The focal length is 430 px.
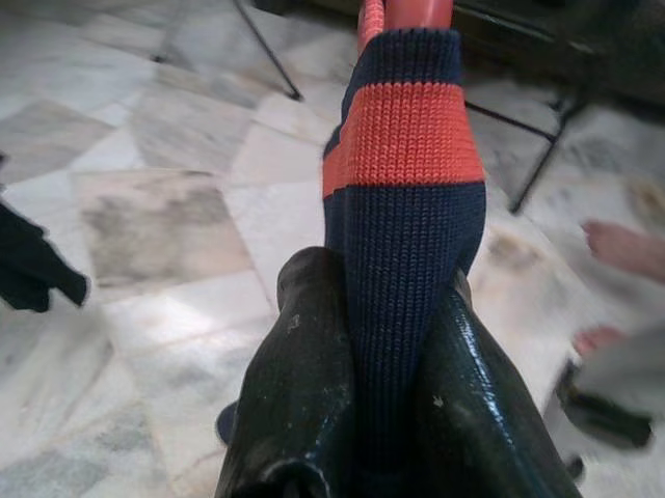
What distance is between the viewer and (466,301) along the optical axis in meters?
0.070

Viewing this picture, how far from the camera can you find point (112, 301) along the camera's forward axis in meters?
0.823

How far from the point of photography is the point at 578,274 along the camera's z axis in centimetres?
90.5

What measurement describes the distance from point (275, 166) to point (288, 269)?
0.962 meters

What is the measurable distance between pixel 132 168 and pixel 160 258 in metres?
0.265

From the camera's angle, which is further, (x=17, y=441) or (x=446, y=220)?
(x=17, y=441)

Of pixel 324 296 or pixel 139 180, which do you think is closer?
pixel 324 296

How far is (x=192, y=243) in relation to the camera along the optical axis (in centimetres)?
89.6

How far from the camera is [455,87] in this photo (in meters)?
0.060

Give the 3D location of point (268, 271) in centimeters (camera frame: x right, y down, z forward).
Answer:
(-14.6, 4.4, 87.7)

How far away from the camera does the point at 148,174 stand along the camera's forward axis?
97.9 cm

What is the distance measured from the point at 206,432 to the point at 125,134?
29.46 inches

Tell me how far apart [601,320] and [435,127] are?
963 mm

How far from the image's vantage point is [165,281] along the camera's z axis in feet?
2.789

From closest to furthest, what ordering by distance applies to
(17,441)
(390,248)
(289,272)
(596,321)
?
(390,248) < (289,272) < (17,441) < (596,321)

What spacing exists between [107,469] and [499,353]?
818mm

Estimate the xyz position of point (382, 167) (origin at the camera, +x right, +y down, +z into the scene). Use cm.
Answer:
(0.6, -1.2, 6.0)

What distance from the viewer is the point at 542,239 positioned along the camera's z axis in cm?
94.8

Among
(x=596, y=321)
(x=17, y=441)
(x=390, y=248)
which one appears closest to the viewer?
(x=390, y=248)

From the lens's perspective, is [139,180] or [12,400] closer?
[12,400]

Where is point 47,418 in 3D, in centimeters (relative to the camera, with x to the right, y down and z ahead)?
(-49.9, 28.8, 71.3)

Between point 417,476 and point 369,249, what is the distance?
0.112 ft

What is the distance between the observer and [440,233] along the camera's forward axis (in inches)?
2.38
